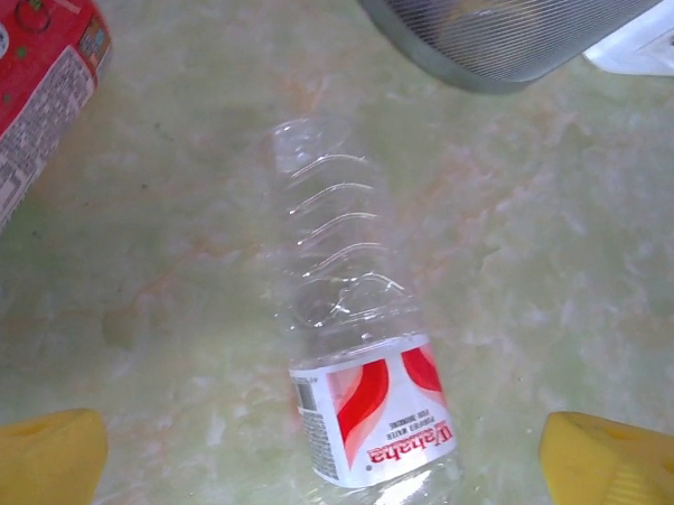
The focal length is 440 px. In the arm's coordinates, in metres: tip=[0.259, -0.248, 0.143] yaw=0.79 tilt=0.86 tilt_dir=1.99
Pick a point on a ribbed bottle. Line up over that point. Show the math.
Ribbed bottle: at (339, 280)
Where the gripper would land: (217, 398)
Error right in the image ≈ 0.063 m
Error up in the image ≈ 0.064 m
Image right, in the arm's axes = (cos(yaw), sin(yaw)) = (cos(0.79), sin(0.79)) = (0.704, 0.710)
Image up, in the arm's axes = (-sin(yaw), cos(yaw)) = (-0.710, 0.704)
Move = error right × image right + error up × image up = 0.063 × (0.704, 0.710) + 0.064 × (-0.710, 0.704) = (-0.001, 0.090) m
Goal = tip + move = (0.259, -0.248) + (-0.001, 0.090) = (0.258, -0.158) m
Distance to move = √((-0.001)² + 0.090²) = 0.090 m
Already lined up (within 0.02 m)? 0.090 ≥ 0.02, so no
